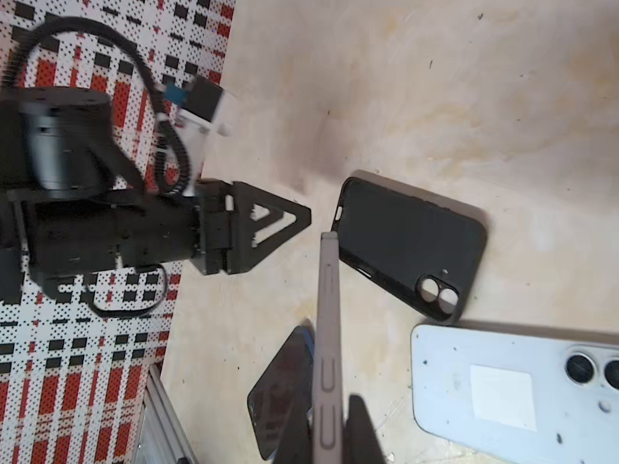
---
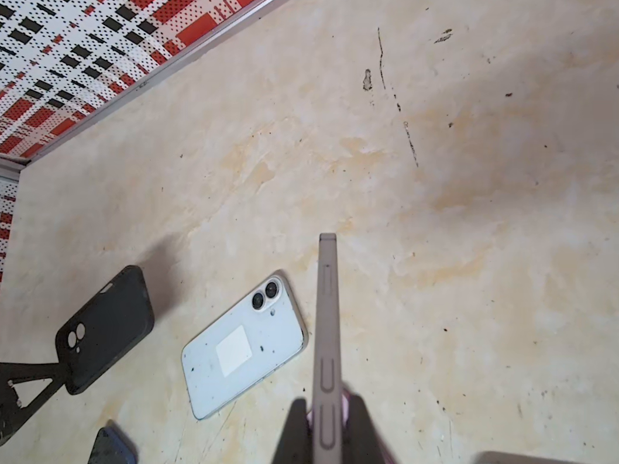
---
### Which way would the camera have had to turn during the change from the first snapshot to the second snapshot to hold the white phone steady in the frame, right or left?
left

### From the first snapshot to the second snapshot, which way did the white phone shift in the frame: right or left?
left

